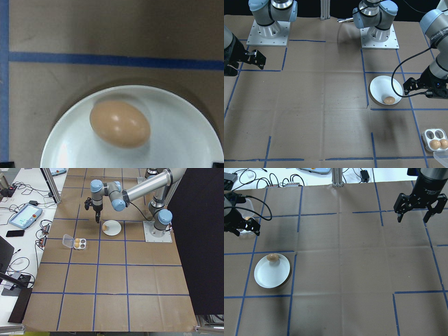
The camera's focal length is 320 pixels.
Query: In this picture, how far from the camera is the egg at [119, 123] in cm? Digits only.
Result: 29.2
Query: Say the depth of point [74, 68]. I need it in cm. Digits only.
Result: 31.3
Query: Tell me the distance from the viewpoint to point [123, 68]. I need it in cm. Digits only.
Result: 31.7
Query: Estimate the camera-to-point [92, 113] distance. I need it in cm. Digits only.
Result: 30.9
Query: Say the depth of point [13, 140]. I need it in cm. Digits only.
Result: 32.5
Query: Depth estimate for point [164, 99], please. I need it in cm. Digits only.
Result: 31.3
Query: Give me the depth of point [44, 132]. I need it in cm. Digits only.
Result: 32.6
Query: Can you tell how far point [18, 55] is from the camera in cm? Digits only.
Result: 30.6
